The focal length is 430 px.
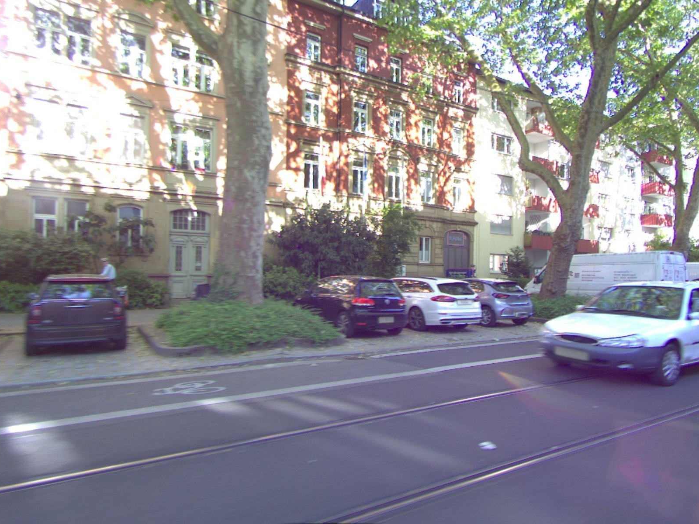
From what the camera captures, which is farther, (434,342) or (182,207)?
(182,207)

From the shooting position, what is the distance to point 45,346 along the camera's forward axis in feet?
26.3

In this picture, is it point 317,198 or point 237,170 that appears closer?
point 237,170

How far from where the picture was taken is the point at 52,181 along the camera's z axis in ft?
53.4

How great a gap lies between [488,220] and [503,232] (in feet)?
5.07

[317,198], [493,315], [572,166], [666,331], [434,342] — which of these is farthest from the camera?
[317,198]

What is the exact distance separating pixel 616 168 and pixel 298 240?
33572 millimetres

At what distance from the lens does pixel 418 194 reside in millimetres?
26824

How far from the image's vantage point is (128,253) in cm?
1768

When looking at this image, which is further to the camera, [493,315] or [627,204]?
[627,204]

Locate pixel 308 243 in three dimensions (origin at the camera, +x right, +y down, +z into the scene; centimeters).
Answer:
(-192, -82, 1989)

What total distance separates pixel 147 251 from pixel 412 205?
50.2 feet

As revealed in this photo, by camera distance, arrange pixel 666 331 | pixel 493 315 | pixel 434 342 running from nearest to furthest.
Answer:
pixel 666 331 → pixel 434 342 → pixel 493 315

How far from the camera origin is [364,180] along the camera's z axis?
70.9 feet

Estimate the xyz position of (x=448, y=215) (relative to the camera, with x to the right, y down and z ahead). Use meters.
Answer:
(6.44, -2.91, 28.47)

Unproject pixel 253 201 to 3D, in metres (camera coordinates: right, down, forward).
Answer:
(-2.14, -1.30, 9.46)

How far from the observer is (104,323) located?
7.78 meters

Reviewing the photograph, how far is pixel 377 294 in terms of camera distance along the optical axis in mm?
10395

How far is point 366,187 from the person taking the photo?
81.3 ft

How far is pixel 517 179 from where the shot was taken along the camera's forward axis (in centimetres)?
3230

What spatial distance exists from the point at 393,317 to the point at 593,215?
34.0 metres

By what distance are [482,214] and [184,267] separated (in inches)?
800

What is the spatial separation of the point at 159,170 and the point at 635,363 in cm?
1803
